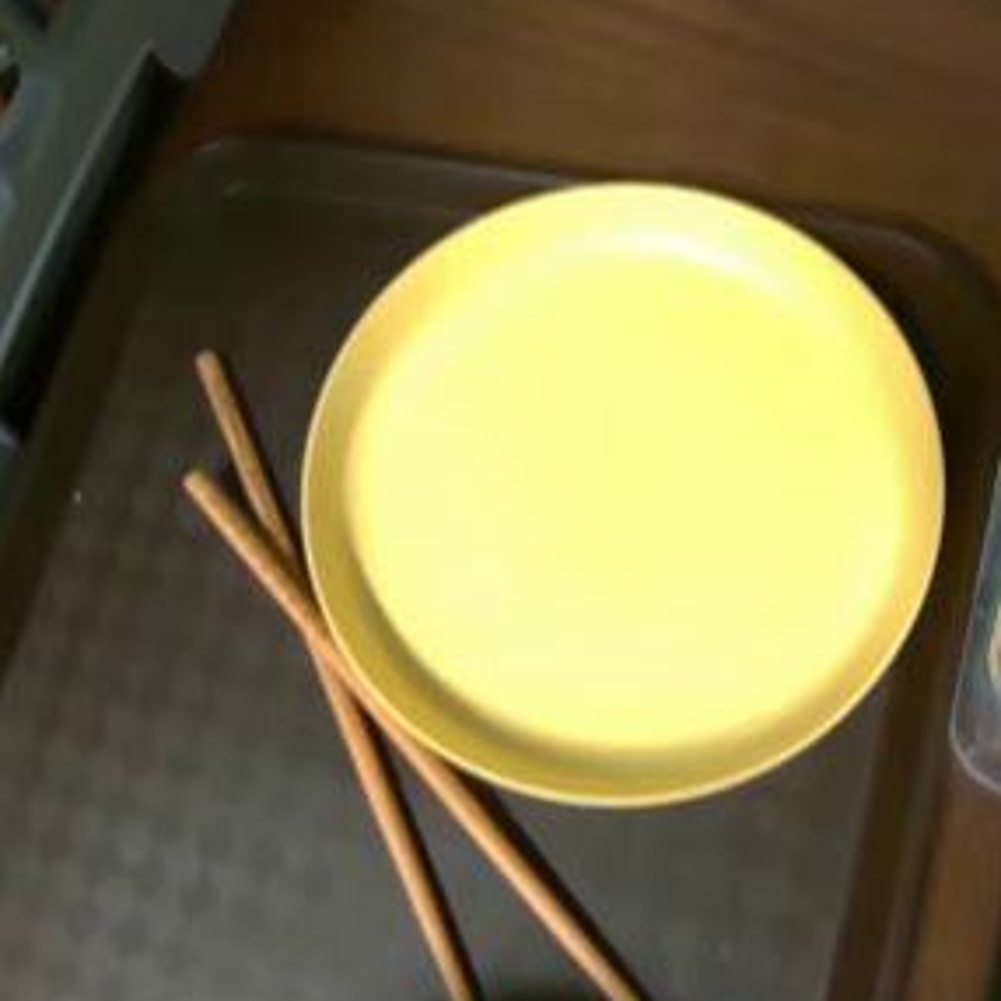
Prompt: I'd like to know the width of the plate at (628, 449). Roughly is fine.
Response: I'd say 19 centimeters.

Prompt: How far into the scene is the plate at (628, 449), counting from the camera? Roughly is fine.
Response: It's roughly 35 centimeters from the lens.

